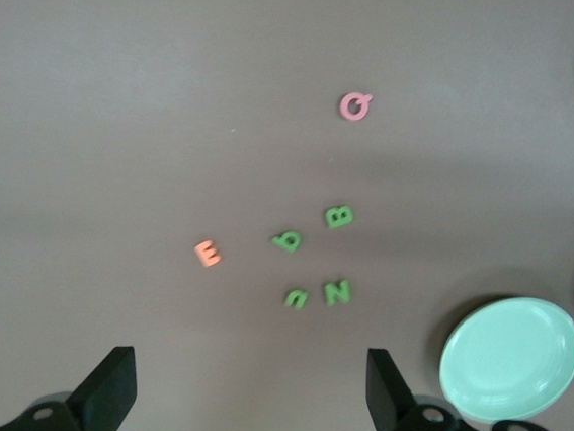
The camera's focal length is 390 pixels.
Check whether the distance from the camera to the point at (547, 142) is below 40 centimeters. (Y/N)
Answer:
N.
Check whether the distance from the camera to the point at (377, 292) is below 22 centimeters. (Y/N)
Answer:
N.
Check whether the distance from the camera to the point at (25, 384) is below 80 centimeters. (Y/N)
Answer:
Y.
Check whether the distance from the camera to the point at (420, 22) is below 80 centimeters. (Y/N)
Answer:
Y.
Check whether the distance from the camera to the point at (352, 254) is below 130 centimeters. (Y/N)
Answer:
Y.
Check whether the distance from the camera to the point at (441, 128) is below 40 centimeters. (Y/N)
Answer:
N.
What's the camera depth reading for the point at (23, 258) (cm)? Round it. Reply in plain English.
Answer:
The z-distance from the camera to the point at (23, 258) is 50 centimeters.
